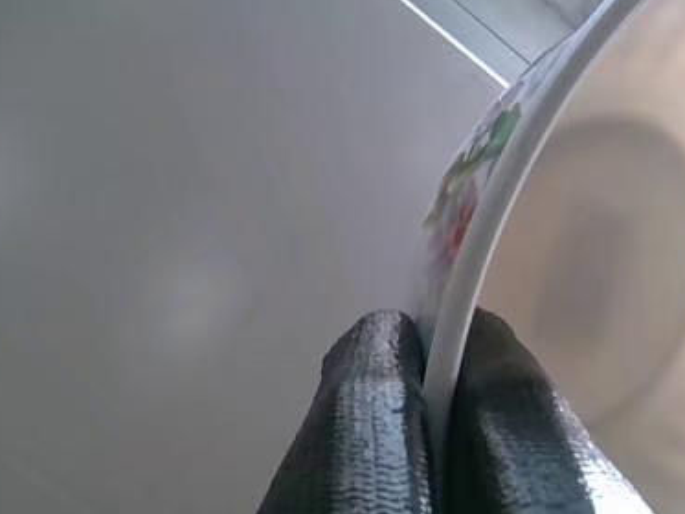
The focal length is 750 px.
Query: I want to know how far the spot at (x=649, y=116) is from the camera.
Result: Maybe 15.0 centimeters.
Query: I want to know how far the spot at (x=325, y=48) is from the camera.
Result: Maybe 27.3 centimeters.
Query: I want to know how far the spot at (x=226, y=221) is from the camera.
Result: Maybe 30.0 centimeters.
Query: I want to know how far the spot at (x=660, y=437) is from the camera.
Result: Maybe 16.8 centimeters.
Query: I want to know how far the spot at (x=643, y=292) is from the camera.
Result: Maybe 16.6 centimeters.
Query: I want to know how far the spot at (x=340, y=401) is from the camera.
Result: Maybe 6.9 centimeters.
